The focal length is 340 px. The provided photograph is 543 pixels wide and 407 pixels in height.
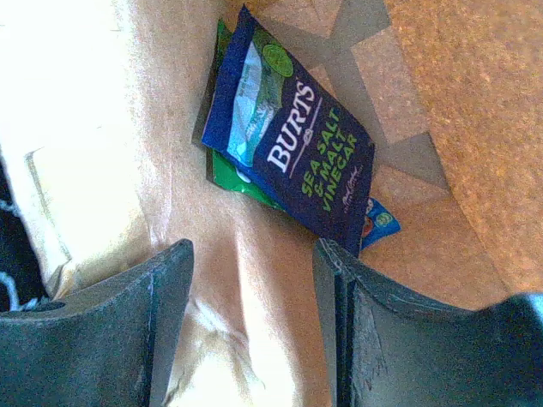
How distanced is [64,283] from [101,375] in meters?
0.057

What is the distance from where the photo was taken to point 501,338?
4.1 centimetres

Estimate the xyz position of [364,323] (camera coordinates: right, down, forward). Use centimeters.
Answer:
(2.3, 3.0, 8.3)

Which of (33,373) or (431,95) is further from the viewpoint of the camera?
(431,95)

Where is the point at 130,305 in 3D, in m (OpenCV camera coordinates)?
(-0.034, 0.025, 0.081)

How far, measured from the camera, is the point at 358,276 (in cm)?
9.7

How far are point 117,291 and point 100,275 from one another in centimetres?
4.5

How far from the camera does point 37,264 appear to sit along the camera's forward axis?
0.354 feet

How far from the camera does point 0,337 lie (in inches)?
1.75

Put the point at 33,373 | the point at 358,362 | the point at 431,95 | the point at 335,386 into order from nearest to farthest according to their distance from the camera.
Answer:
the point at 33,373 < the point at 358,362 < the point at 335,386 < the point at 431,95

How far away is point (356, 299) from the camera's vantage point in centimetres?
9.0

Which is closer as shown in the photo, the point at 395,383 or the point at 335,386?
the point at 395,383

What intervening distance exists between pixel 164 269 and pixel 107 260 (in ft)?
0.098

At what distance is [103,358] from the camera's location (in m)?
0.067

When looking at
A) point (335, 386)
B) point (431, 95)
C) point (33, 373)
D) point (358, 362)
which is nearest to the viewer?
point (33, 373)

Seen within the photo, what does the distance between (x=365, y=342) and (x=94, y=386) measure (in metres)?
0.060

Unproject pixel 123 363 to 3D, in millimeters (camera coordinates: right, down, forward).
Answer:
(-34, 37, 77)

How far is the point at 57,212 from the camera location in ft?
0.372

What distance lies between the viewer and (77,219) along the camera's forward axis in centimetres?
11.7

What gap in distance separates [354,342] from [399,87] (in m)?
0.249

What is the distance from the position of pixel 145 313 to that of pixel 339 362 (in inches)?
2.44

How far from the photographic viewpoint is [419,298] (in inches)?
3.17

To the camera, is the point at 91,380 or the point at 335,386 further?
the point at 335,386
